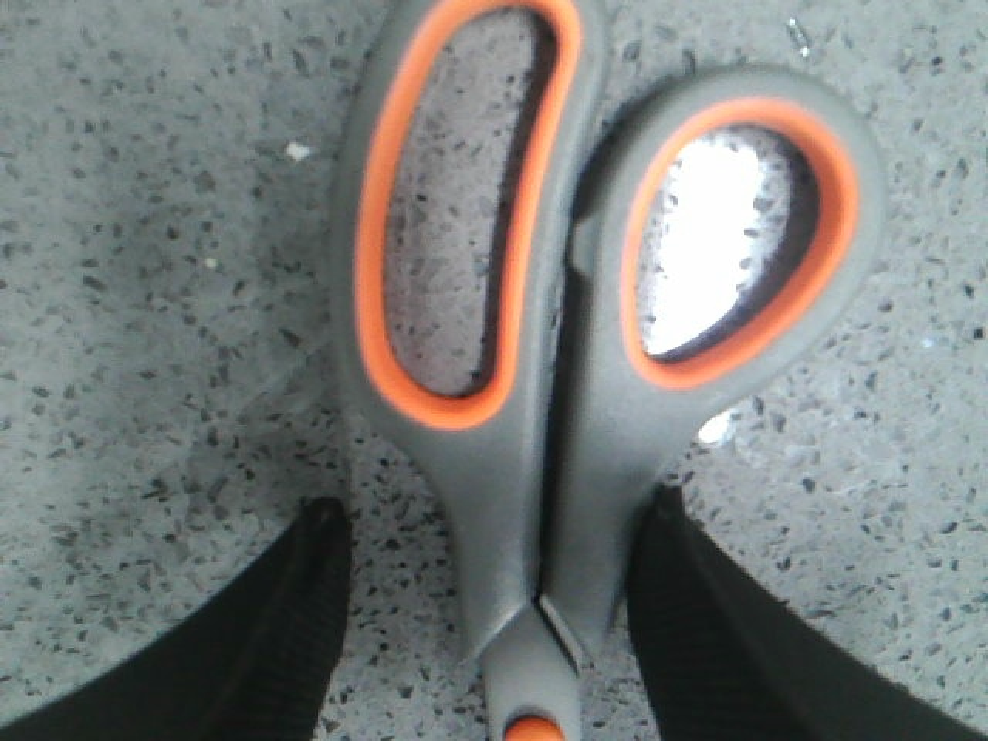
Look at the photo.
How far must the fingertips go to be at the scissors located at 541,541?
Close to 0.011 meters.

